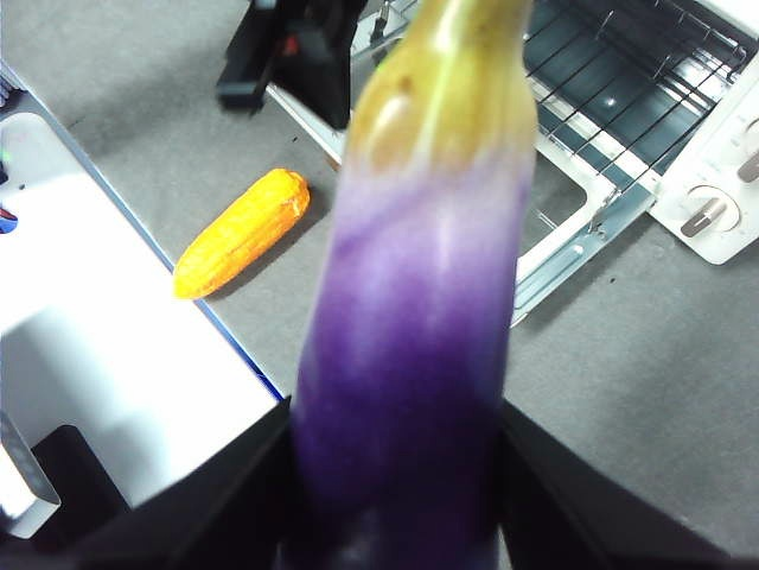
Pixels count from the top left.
From where the picture was taken, the eggplant is about 8 cm away.
The breadth of the corn cob is about 4 cm.
Depth-wise, of the dark grey table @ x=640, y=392 and the oven, the nearer is the oven.
Along the camera's viewing axis, the corn cob is 42 cm out.
The maximum extent of the corn cob is roughly 14 cm.
